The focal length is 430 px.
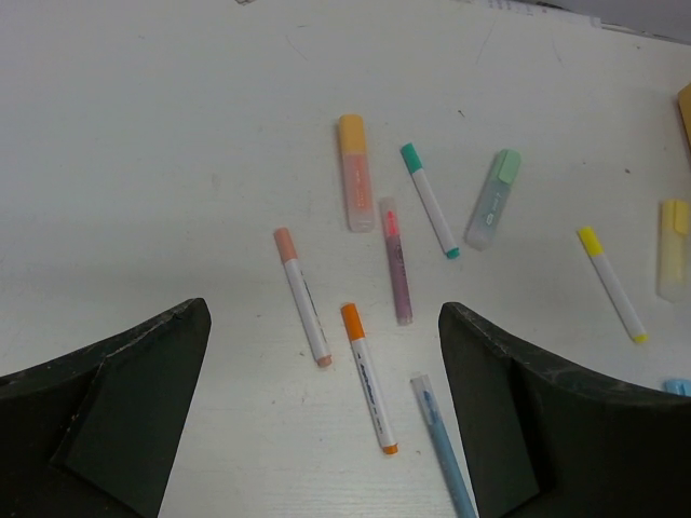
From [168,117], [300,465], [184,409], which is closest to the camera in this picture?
[184,409]

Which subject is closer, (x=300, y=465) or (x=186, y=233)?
(x=300, y=465)

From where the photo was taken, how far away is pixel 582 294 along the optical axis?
0.415 meters

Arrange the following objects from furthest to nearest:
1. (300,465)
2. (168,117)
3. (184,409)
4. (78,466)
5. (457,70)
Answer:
(457,70) > (168,117) > (300,465) > (184,409) > (78,466)

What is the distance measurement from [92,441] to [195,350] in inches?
2.25

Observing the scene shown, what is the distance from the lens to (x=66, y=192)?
0.353 meters

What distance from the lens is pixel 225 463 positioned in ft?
1.018

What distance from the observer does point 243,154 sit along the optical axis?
39.5cm

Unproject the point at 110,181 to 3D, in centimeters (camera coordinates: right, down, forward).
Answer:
(-19.6, -7.0, 36.3)

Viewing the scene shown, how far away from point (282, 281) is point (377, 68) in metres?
0.263

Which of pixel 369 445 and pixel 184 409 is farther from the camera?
pixel 369 445

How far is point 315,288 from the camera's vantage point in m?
0.366

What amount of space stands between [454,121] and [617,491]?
44.5 cm

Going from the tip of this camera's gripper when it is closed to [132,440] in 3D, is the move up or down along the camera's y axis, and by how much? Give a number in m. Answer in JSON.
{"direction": "down", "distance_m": 0.024}

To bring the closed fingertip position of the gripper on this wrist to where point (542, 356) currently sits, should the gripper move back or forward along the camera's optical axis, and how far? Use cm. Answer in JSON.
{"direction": "back", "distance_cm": 5.5}

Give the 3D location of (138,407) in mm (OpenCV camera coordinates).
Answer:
(-47, 34, 100)

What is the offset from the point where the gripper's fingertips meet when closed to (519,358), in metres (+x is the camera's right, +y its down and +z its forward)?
(0.045, 0.004, -0.058)

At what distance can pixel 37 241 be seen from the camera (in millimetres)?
336

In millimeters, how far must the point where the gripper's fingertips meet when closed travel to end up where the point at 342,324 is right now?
214

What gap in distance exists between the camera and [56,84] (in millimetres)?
383

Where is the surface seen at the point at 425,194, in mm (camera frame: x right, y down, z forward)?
(86, -66, 410)

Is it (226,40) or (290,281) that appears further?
(226,40)

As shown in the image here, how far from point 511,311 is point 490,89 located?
259mm

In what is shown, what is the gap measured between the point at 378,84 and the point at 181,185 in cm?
23.2

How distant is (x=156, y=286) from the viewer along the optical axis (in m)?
0.342

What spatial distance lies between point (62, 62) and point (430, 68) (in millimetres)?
372

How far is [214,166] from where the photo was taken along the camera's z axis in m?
0.386
